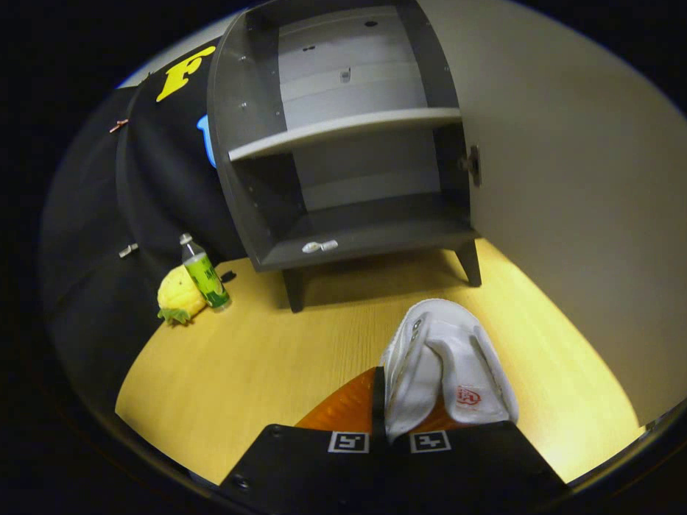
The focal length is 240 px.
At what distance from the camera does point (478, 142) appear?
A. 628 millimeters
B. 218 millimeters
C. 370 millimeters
B. 218 millimeters
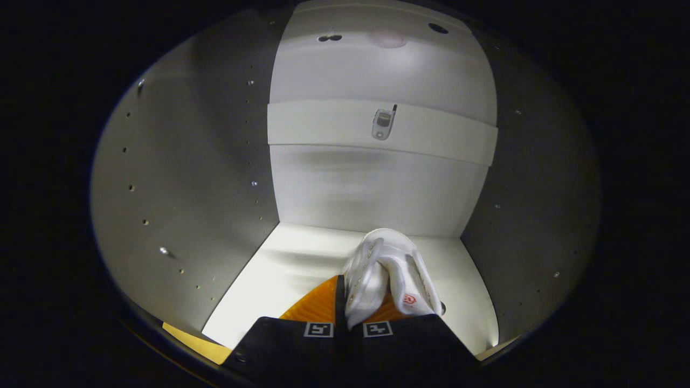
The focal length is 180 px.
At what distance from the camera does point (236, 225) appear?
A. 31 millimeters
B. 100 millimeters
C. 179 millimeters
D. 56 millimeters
C. 179 millimeters
